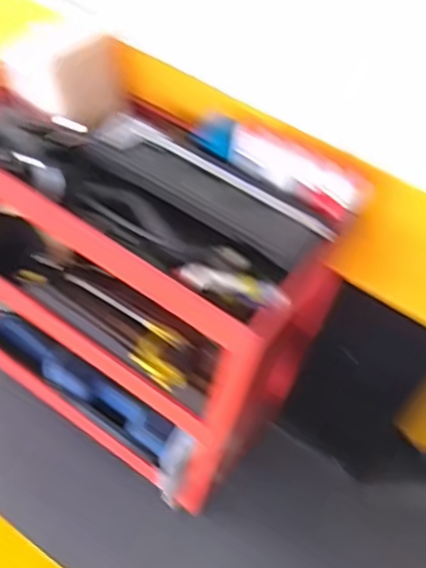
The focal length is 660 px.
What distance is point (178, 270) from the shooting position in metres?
1.049

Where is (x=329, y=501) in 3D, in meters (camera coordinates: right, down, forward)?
(0.281, 0.527, 1.580)

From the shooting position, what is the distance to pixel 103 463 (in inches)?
70.65

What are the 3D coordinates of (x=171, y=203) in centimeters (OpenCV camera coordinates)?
(-7.4, -13.9, 114.4)

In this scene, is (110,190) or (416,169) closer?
(110,190)

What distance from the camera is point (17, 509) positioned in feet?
6.096

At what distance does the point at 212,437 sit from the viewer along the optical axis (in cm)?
118.4

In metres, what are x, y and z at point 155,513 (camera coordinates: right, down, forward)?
(-0.160, 0.634, 1.767)

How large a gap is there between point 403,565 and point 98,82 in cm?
122.2

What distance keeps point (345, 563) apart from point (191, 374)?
0.655m

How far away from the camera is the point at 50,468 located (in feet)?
6.011

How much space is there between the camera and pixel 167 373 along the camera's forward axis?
1.214 m

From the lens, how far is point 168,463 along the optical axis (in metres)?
1.402

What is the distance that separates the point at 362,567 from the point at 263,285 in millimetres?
867

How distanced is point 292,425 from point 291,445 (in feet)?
0.175

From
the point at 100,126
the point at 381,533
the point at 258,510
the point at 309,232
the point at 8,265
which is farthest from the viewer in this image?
the point at 258,510

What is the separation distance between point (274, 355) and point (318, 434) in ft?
0.896

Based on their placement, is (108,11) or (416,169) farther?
(416,169)

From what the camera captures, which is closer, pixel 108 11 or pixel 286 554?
pixel 108 11

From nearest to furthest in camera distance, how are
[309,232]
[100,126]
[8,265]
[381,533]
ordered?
1. [309,232]
2. [100,126]
3. [8,265]
4. [381,533]

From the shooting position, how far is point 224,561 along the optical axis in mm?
1696

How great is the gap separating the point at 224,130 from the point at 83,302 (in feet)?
1.595

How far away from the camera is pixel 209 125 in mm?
1193
